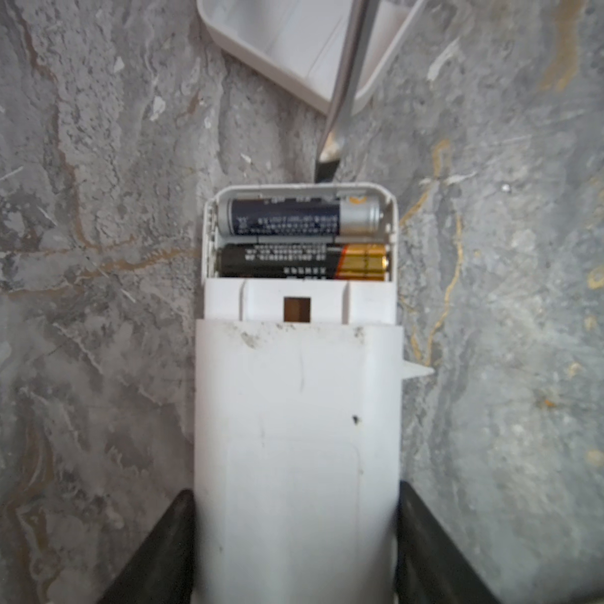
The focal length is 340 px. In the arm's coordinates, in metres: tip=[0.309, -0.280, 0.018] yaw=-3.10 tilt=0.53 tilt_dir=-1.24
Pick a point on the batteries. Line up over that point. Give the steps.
Batteries: at (278, 217)
Spot straight below the gripper: (288, 508)
Offset right in the picture ≈ -0.001 m
Offset up in the picture ≈ 0.074 m
Picture right, in the arm's axes = (cos(yaw), sin(yaw)) = (cos(-3.10), sin(-3.10)) = (-0.999, -0.042)
Picture up, in the arm's axes = (-sin(yaw), cos(yaw)) = (0.042, -0.999)
Move = offset right × picture right + offset up × picture up = -0.001 × (-0.999, -0.042) + 0.074 × (0.042, -0.999) = (0.004, -0.074) m
Target = tip + move = (0.309, -0.280) + (0.004, -0.074) = (0.313, -0.354) m
Distance to move = √(0.004² + (-0.074)²) = 0.074 m
Lined up before moving (within 0.02 m)? 0.074 ≥ 0.02, so no
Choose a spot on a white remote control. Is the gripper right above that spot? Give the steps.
White remote control: at (297, 418)
Spot straight below the gripper: (288, 508)
Offset right in the picture ≈ 0.005 m
Offset up in the picture ≈ 0.027 m
Picture right, in the arm's axes = (cos(yaw), sin(yaw)) = (cos(-3.10), sin(-3.10)) = (-0.999, -0.042)
Picture up, in the arm's axes = (-sin(yaw), cos(yaw)) = (0.042, -0.999)
Move = offset right × picture right + offset up × picture up = 0.005 × (-0.999, -0.042) + 0.027 × (0.042, -0.999) = (-0.004, -0.027) m
Target = tip + move = (0.309, -0.280) + (-0.004, -0.027) = (0.305, -0.307) m
Distance to move = √((-0.004)² + (-0.027)²) = 0.027 m
Lined up (within 0.02 m)? 0.027 ≥ 0.02, so no
